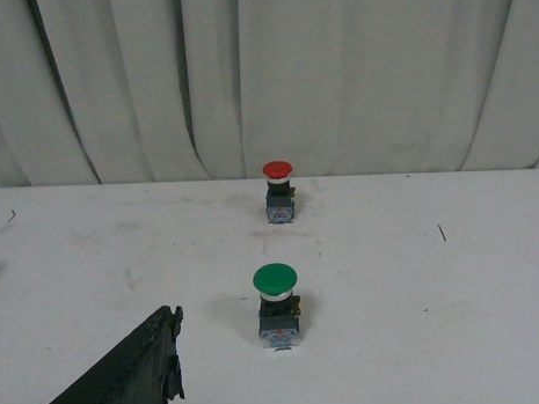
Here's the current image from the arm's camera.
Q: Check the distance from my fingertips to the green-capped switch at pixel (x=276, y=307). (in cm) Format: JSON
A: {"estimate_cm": 30.7}
